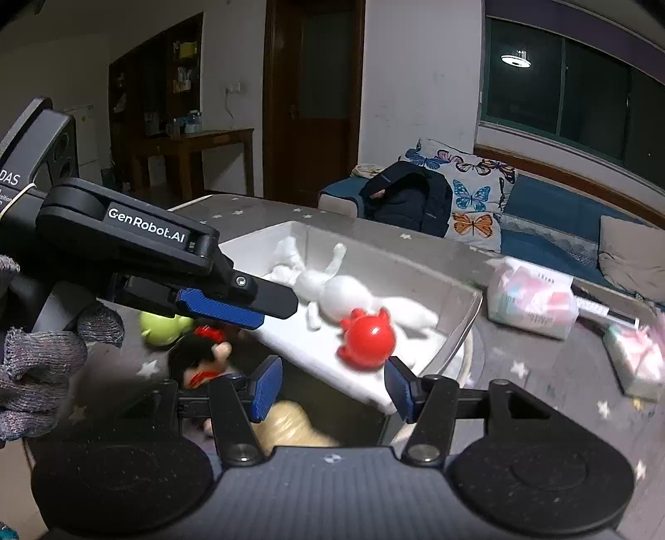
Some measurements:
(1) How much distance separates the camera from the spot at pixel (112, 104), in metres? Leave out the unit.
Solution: 3.02
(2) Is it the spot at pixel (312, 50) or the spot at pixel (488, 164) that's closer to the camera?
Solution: spot at pixel (488, 164)
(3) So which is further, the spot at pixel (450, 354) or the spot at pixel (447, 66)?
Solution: spot at pixel (447, 66)
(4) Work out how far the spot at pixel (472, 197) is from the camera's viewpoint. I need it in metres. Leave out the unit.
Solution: 1.45
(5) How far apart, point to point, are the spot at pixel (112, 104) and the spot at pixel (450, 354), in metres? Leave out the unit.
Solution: 5.12
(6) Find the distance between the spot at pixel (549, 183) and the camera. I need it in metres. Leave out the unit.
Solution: 1.45
